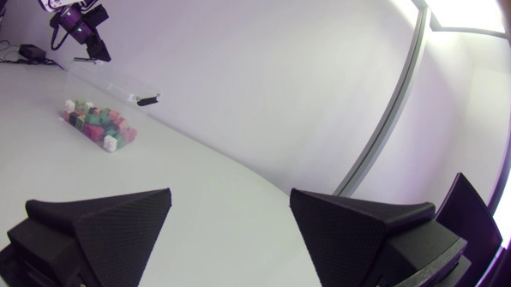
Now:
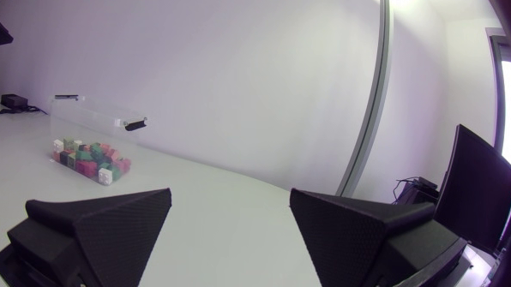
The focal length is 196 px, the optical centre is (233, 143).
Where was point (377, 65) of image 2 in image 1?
[395, 91]
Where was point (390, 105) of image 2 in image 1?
[399, 131]
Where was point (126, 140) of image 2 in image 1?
[136, 108]
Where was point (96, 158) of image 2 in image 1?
[104, 124]
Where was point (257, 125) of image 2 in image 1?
[265, 120]
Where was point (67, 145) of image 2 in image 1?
[78, 106]
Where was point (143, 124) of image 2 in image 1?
[155, 100]
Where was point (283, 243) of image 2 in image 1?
[262, 240]
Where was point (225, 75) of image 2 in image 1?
[244, 65]
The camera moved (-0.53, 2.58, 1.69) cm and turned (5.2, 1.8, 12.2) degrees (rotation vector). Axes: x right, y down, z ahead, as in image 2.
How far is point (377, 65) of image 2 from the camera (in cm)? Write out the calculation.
Same point in image 1: (395, 91)
Lens distortion: too large to triangulate
Depth by eye ≈ 56.3 cm
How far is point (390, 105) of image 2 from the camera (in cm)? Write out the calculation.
Same point in image 1: (399, 131)
Lens distortion: too large to triangulate
Depth by eye ≈ 84.4 cm
